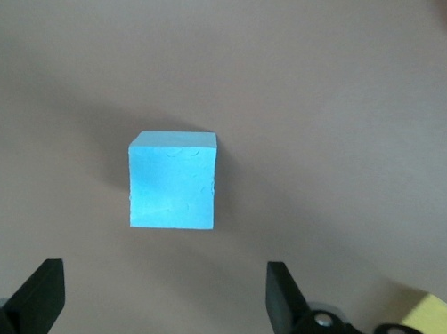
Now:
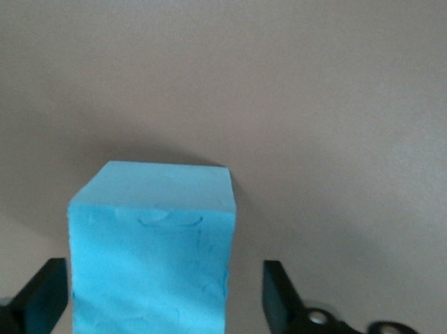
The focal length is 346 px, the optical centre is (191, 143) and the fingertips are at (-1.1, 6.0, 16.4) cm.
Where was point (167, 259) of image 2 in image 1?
[181, 174]
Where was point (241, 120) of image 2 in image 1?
[222, 103]
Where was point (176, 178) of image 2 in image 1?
[184, 137]
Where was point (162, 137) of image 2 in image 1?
[174, 115]
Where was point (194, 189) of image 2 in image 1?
[194, 141]
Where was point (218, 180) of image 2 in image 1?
[208, 137]
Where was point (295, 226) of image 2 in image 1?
[258, 169]
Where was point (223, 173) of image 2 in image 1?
[212, 135]
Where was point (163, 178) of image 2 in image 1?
[176, 137]
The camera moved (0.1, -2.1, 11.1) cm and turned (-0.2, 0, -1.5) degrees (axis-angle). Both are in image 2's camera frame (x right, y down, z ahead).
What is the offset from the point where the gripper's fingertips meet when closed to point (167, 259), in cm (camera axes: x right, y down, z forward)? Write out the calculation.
In image 1: (181, 174)
Lens distortion: small
With the camera's turn undone = (181, 174) rotated by (0.2, 0, 1.5) degrees = (180, 173)
Disparity in y = 173 - 259 = -86 px
Pixels from centre = 173 - 143 = 30 px
Depth = (focal length × move down - pixels from centre × move ahead) / disparity = (346 × (-2.1) - 30 × 11.1) / (-86) = (-726.6 - 333) / (-86) = -1059.6 / (-86) = 12.3 cm
Right of the camera = (x - centre x) × depth / focal length = (167 - 191) × 12.3 / 346 = -0.9 cm
Down from the camera = (y - centre y) × depth / focal length = (259 - 143) × 12.3 / 346 = 4.1 cm
From the fingertips = (right, down, depth) - fingertips = (-0.9, 4.1, 12.3) - (-1.1, 6.0, 16.4) = (0.2, -1.9, -4.1) cm
If I closed now, would that point be between the fingertips? no
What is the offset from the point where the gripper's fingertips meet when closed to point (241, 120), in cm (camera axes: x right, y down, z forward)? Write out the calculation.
In image 1: (222, 103)
Lens distortion: small
With the camera's turn undone = (222, 103) rotated by (0.2, 0, 1.5) degrees = (223, 103)
Disparity in x = 223 - 241 = -18 px
Pixels from centre = 223 - 191 = 32 px
Depth = (focal length × move right - pixels from centre × move ahead) / disparity = (346 × 0.1 - 32 × 11.1) / (-18) = (34.6 - 355.2) / (-18) = -320.6 / (-18) = 17.8 cm
Right of the camera = (x - centre x) × depth / focal length = (241 - 191) × 17.8 / 346 = 2.6 cm
Down from the camera = (y - centre y) × depth / focal length = (120 - 143) × 17.8 / 346 = -1.2 cm
From the fingertips = (right, down, depth) - fingertips = (2.6, -1.2, 17.8) - (-1.1, 6.0, 16.4) = (3.7, -7.2, 1.4) cm
If I closed now, would that point be between the fingertips? no
